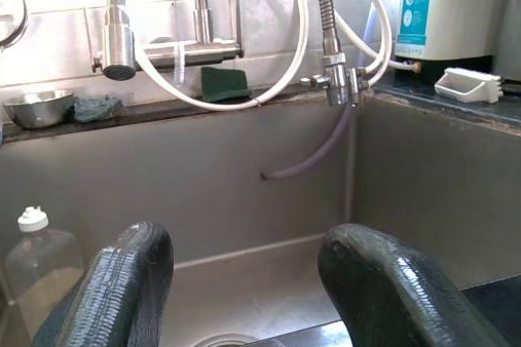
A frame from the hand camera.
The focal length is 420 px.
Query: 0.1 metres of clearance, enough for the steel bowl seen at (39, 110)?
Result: Yes.
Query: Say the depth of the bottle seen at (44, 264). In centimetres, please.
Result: 44
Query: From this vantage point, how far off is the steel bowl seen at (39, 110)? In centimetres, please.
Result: 47
